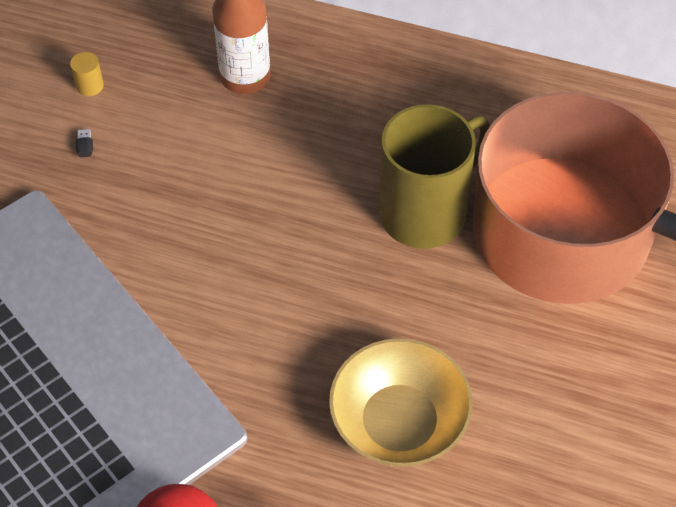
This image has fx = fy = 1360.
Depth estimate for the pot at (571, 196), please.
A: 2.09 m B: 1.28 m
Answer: B
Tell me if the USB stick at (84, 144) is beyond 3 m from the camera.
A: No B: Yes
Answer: A
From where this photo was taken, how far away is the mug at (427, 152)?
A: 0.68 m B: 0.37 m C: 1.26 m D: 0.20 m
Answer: C
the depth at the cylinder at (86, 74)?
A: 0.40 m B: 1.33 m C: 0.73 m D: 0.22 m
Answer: B
